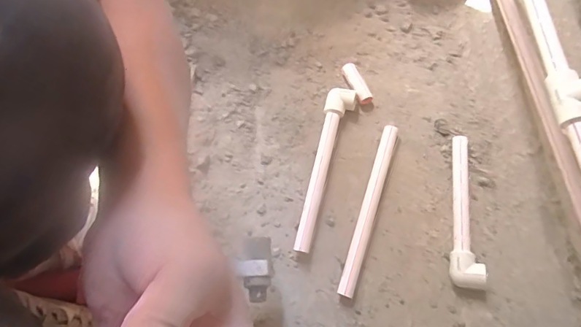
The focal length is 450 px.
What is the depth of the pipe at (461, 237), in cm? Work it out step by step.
Edge pixels: (467, 137), (467, 288)
True span ~ 19.6 cm
Span in pixels = 288 - 137 = 151 px
Distance = focal length * true span / span in pixels = 450 * 19.6 / 151 = 58.4 cm
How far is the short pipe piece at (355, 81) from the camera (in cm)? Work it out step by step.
Edge pixels: (345, 64), (368, 103)
True span ~ 6.9 cm
Span in pixels = sqrt((368 - 345)**2 + (103 - 64)**2) = 45 px
Distance = focal length * true span / span in pixels = 450 * 6.9 / 45 = 69.0 cm
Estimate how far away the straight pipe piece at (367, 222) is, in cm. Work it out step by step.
Edge pixels: (392, 125), (343, 297)
True span ~ 24.0 cm
Span in pixels = sqrt((392 - 343)**2 + (297 - 125)**2) = 179 px
Distance = focal length * true span / span in pixels = 450 * 24.0 / 179 = 60.3 cm
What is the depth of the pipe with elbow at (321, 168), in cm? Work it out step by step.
Edge pixels: (343, 88), (307, 253)
True span ~ 23.4 cm
Span in pixels = sqrt((343 - 307)**2 + (253 - 88)**2) = 169 px
Distance = focal length * true span / span in pixels = 450 * 23.4 / 169 = 62.3 cm
